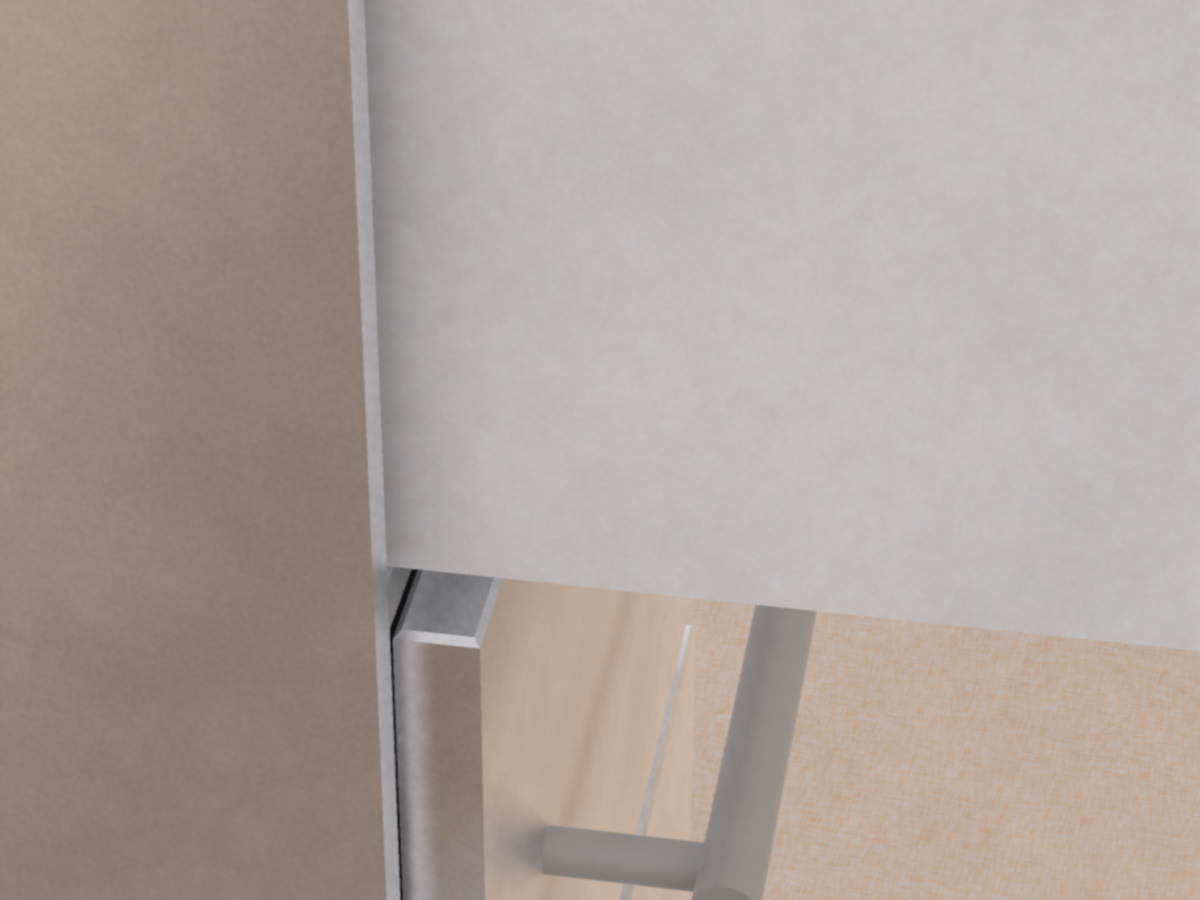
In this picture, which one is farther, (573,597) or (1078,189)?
(573,597)

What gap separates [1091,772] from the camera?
227.1cm

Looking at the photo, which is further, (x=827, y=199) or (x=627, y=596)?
(x=627, y=596)

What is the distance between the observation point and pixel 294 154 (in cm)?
39.1

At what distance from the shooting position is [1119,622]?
42.6 centimetres

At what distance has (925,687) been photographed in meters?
2.348

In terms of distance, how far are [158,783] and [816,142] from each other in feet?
0.435

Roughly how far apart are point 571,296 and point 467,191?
1.9cm

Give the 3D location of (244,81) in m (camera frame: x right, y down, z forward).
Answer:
(-0.042, -0.043, 0.386)

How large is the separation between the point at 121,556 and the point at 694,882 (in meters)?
0.130

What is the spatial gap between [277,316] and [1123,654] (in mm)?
2027

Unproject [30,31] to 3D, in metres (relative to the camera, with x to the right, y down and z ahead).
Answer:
(-0.067, -0.049, 0.388)

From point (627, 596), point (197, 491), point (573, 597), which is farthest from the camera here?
point (627, 596)

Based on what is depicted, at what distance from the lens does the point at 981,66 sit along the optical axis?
1.261ft

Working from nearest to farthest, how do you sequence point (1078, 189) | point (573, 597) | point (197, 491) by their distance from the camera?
1. point (1078, 189)
2. point (197, 491)
3. point (573, 597)

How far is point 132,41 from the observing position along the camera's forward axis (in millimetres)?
386

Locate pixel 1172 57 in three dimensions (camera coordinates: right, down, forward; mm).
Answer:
(66, -45, 380)

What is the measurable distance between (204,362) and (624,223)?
0.181ft

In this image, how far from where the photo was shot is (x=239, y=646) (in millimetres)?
435

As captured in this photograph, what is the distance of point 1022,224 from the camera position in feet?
1.297

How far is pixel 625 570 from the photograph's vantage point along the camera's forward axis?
1.425ft

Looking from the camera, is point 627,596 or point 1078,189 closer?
point 1078,189
